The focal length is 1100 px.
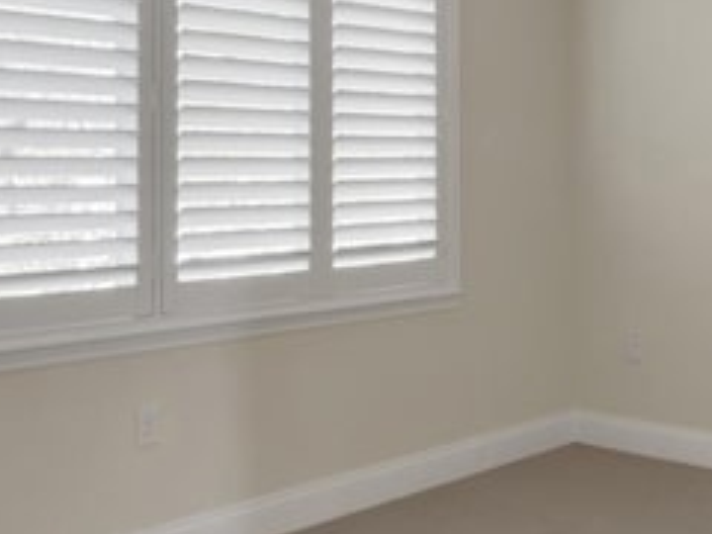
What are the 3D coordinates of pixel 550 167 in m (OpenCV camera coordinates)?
(0.84, -0.43, 4.69)

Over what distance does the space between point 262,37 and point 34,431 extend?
54.1 inches

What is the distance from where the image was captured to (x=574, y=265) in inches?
188

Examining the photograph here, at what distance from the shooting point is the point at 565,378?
4.80m

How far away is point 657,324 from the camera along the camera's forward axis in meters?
4.46

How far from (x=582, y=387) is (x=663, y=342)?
1.58 feet

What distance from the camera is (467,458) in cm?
438

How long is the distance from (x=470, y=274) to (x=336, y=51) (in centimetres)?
109

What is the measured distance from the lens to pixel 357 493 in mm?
4020

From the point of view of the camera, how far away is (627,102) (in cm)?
450

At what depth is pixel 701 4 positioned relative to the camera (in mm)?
4173

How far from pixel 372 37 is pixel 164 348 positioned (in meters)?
1.32

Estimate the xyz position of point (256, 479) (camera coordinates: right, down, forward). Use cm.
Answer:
(-31, 68, 377)

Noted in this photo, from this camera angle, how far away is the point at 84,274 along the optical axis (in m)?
3.31

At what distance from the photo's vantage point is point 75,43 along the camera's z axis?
3219 mm

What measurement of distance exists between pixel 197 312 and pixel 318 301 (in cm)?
49

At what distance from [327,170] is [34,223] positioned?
1.05m

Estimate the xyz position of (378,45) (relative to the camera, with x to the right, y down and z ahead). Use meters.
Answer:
(0.08, -0.81, 3.98)
